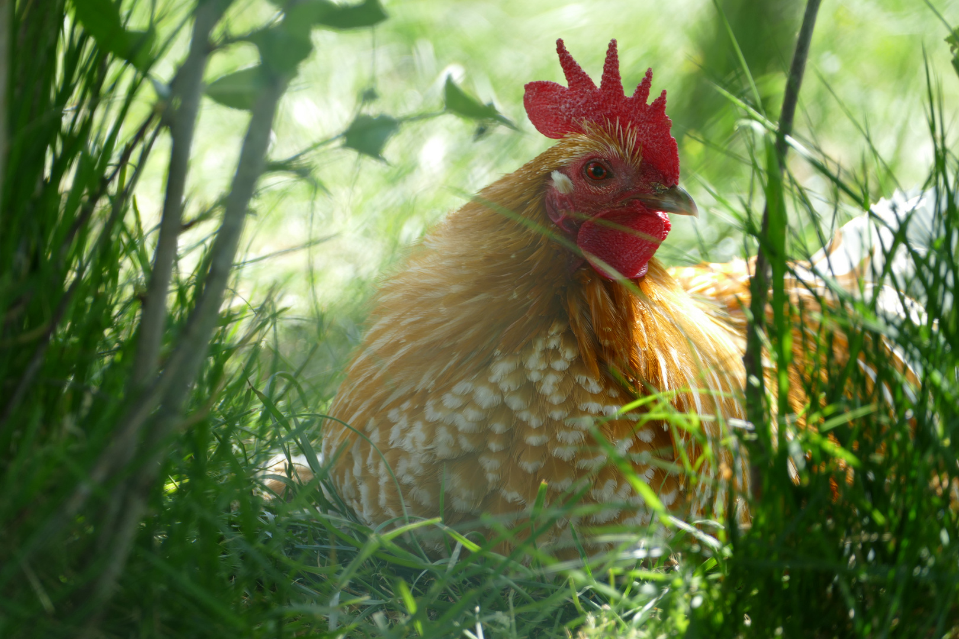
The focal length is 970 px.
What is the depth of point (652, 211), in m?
0.48
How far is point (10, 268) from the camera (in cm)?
34.1
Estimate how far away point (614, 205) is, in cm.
47.3
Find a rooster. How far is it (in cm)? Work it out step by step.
Pixel: (550, 339)
Edges: (435, 515), (669, 120)
Apparent size = sqrt((669 - 435)**2 + (515 - 120)**2) = 459 px
True size ~ 21.9 cm
Distance from the camera = focal length * true size / apparent size = 970 * 21.9 / 459 = 46.3 cm
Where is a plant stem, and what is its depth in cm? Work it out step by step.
Pixel: (189, 345)
Edges: (97, 602), (281, 80)
Apparent size = sqrt((281 - 97)**2 + (602 - 80)**2) = 553 px
True size ~ 18.5 cm
Distance from the camera = focal length * true size / apparent size = 970 * 18.5 / 553 = 32.5 cm
